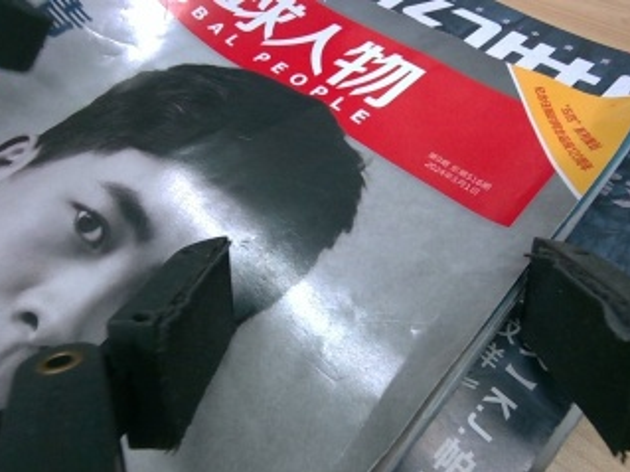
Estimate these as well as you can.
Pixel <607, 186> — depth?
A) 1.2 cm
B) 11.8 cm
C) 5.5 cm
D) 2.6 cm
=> B
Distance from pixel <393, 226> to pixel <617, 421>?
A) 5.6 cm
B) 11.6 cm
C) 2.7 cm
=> A
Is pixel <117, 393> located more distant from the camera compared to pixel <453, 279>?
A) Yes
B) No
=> B
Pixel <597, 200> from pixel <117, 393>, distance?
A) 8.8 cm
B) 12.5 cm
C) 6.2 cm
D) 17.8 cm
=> B
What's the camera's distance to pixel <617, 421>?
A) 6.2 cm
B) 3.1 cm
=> A
